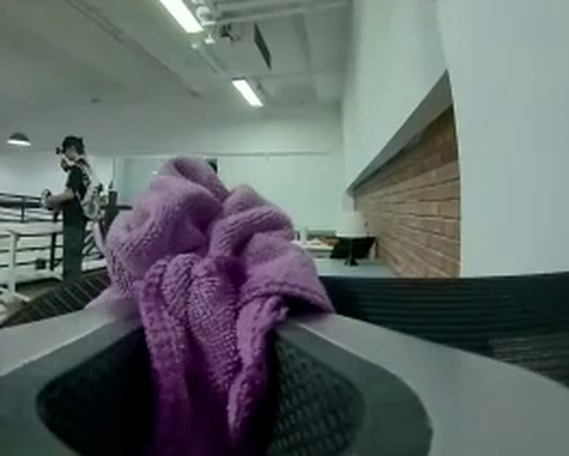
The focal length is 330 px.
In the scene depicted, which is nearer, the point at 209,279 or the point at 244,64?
the point at 209,279

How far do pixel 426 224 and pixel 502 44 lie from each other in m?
1.150

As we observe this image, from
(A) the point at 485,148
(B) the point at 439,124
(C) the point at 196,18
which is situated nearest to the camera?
(A) the point at 485,148

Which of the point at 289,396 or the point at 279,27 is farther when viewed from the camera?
the point at 279,27

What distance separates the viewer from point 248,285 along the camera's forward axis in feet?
0.356

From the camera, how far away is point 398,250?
198.3 centimetres

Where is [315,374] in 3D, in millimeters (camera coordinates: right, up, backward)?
(9, -38, -88)

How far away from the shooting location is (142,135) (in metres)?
4.855

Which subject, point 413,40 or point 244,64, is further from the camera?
point 244,64

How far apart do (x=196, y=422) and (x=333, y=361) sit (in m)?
0.053

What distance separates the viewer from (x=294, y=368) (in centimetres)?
9.5

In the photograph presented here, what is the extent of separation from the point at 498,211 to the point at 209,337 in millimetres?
399

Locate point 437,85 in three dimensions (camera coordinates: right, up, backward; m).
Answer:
(0.383, 0.322, -0.734)

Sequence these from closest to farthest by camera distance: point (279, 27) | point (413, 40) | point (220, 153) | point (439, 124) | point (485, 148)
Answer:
point (485, 148), point (413, 40), point (439, 124), point (279, 27), point (220, 153)

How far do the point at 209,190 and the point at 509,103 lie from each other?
365mm

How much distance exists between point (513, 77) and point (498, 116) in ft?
0.184

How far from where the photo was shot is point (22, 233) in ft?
9.415

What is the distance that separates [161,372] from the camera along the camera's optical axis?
3.83 inches

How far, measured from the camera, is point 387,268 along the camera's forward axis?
233.6 centimetres

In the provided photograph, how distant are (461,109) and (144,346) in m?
0.516

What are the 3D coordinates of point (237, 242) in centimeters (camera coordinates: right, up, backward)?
(-1.6, -0.5, -11.3)

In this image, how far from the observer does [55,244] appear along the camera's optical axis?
3738 millimetres

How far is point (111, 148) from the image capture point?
4766mm
